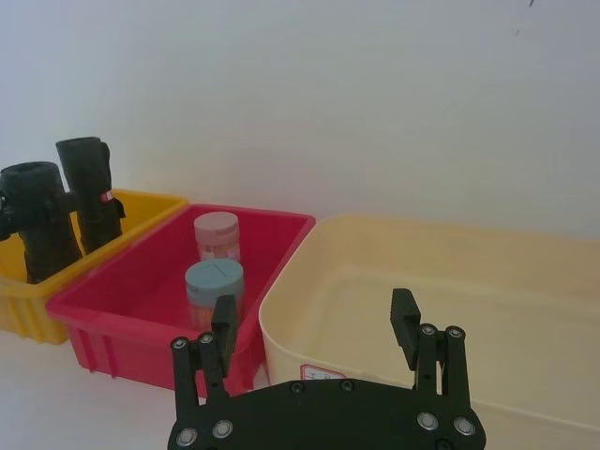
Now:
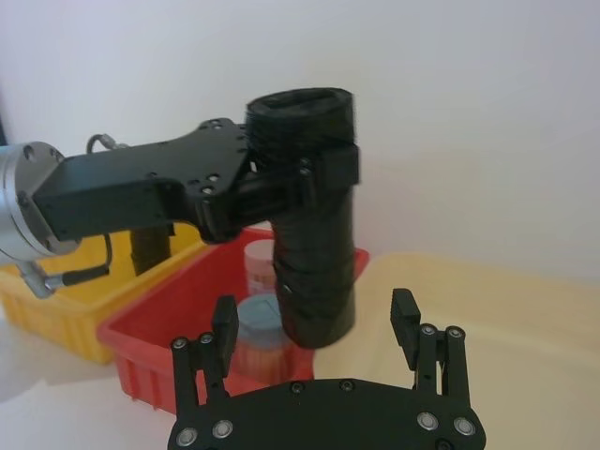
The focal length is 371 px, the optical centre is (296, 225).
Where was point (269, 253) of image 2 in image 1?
[219, 223]
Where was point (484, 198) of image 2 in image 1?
[417, 161]
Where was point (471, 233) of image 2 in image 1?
[408, 195]
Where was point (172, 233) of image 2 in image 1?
[123, 215]
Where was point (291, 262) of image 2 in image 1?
moved
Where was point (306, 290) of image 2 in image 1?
moved
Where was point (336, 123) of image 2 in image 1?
moved
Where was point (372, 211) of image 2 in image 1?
[317, 180]
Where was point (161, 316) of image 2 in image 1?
[114, 290]
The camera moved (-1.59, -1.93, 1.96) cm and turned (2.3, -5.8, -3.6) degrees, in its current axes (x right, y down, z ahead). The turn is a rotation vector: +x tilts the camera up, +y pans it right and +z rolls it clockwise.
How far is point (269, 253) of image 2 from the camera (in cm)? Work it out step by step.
Match in image 1: (219, 223)
Lens distortion: small
Corrected for the turn = (219, 223) rotated by (-2.3, 5.8, 3.6) degrees = (257, 234)
Disparity in y = 234 - 253 = -19 px
Pixels from centre = 234 - 225 = 9 px
Depth = (focal length * move down - pixels from centre * move ahead) / disparity = (371 * (-1.93) - 9 * 1.96) / (-19) = (-716.03 - 17.64) / (-19) = -733.67 / (-19) = 38.6 cm
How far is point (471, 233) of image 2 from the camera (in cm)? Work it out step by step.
Match in image 1: (408, 195)
Lens distortion: small
Corrected for the turn = (408, 195) rotated by (-2.3, 5.8, 3.6) degrees = (451, 218)
Disparity in x = 451 - 471 = -20 px
Pixels from centre = 451 - 296 = 155 px
Depth = (focal length * move right - pixels from centre * move ahead) / disparity = (371 * (-1.59) - 155 * 1.96) / (-20) = (-589.89 - 303.8) / (-20) = -893.69 / (-20) = 44.7 cm
